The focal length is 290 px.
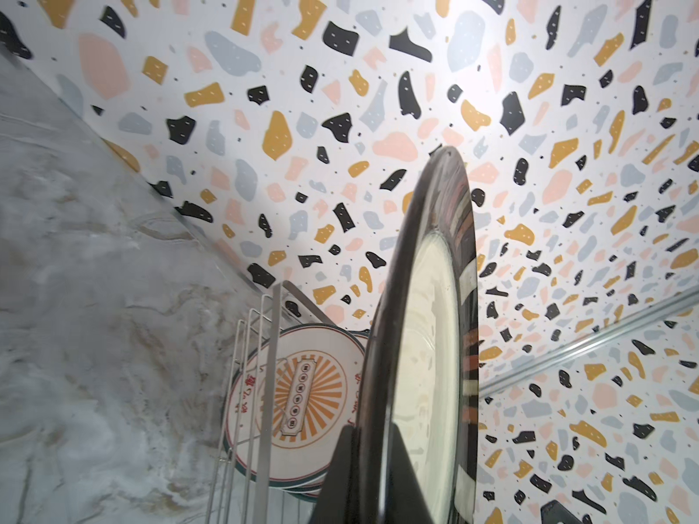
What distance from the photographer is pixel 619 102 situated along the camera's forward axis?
0.463m

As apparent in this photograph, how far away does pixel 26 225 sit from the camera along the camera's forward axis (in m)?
0.279

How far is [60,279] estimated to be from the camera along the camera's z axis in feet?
0.922

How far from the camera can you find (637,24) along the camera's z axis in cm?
40.9

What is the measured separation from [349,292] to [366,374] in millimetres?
554

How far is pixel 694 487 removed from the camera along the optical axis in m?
0.548

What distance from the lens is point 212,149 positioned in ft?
1.480

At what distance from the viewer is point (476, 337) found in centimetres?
23.1

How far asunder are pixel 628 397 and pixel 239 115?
1034mm

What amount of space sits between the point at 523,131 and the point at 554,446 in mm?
726

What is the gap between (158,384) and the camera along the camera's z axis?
0.313m

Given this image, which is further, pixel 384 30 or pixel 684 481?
pixel 684 481

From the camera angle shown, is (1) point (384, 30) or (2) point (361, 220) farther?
(2) point (361, 220)

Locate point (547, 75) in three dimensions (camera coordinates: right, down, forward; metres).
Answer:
(0.298, -0.260, 0.434)

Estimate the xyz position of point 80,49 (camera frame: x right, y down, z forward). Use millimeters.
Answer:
(-313, -233, 378)

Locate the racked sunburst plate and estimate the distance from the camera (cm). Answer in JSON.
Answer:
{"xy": [307, 398], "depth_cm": 34.7}

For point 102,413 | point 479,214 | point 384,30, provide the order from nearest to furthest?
point 102,413 < point 384,30 < point 479,214

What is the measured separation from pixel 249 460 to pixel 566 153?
2.113 feet
